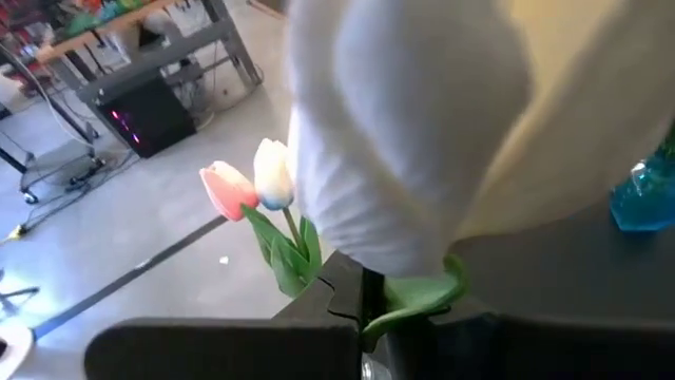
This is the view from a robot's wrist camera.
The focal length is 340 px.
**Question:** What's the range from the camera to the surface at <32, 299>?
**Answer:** about 1.97 m

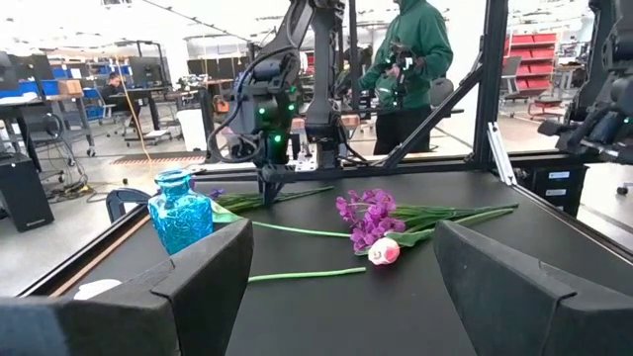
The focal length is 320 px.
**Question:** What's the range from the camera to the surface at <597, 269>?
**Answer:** about 0.38 m

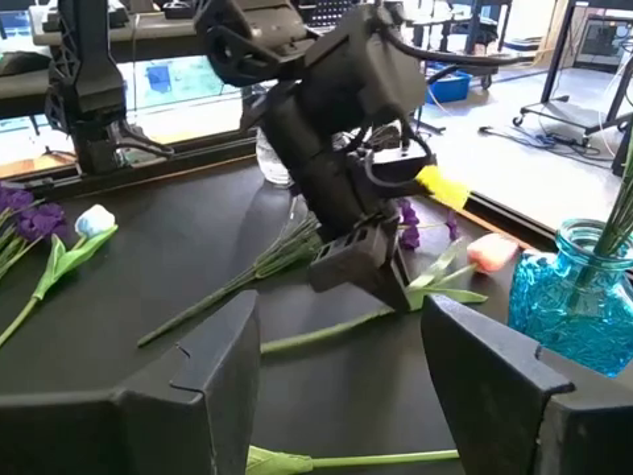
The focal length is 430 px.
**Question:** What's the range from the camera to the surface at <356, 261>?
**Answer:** about 0.29 m

